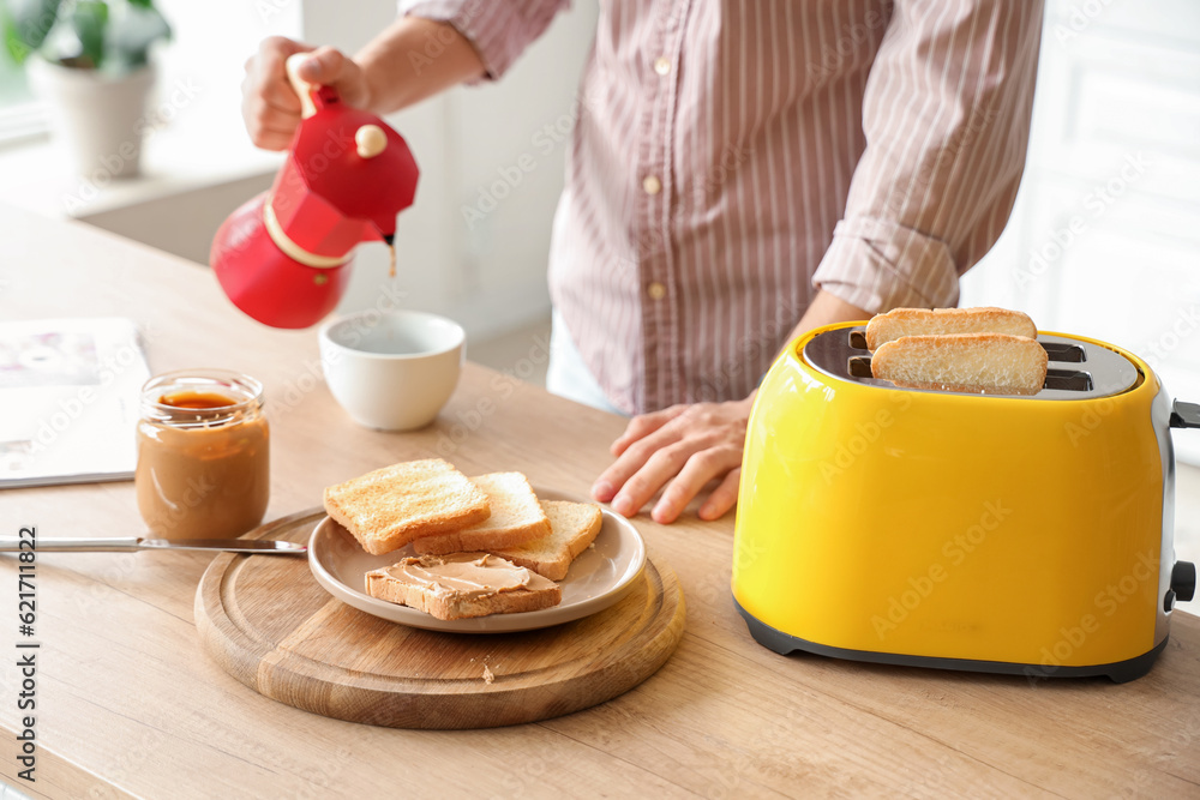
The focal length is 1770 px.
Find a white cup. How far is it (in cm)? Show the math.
Position in the image: (391, 366)
Edges: (321, 364), (461, 368)
Apparent span = √((461 - 321)² + (368 - 364)²) = 140 px
True span ≈ 10.0 cm
Distance = focal length × true span / apparent span = 1770 × 10.0 / 140 = 126.4 cm
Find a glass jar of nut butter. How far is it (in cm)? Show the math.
Position in the image: (202, 455)
Edges: (201, 537), (204, 370)
Apparent span = √((204 - 201)² + (537 - 370)²) = 167 px
True span ≈ 10.4 cm
Distance = focal length × true span / apparent span = 1770 × 10.4 / 167 = 110.2 cm
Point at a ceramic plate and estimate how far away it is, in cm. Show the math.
Position in the image: (577, 585)
Edges: (313, 576), (640, 573)
Apparent span = √((640 - 313)² + (576 - 573)²) = 327 px
True span ≈ 19.1 cm
Distance = focal length × true span / apparent span = 1770 × 19.1 / 327 = 103.4 cm
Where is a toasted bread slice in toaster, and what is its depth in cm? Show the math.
Position in the image: (964, 364)
Edges: (871, 360), (1045, 366)
Apparent span = √((1045 - 871)² + (366 - 360)²) = 174 px
True span ≈ 9.5 cm
Distance = focal length × true span / apparent span = 1770 × 9.5 / 174 = 96.6 cm
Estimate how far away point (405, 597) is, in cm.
98.5
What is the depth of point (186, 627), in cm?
102.1
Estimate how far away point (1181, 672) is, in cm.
100.7
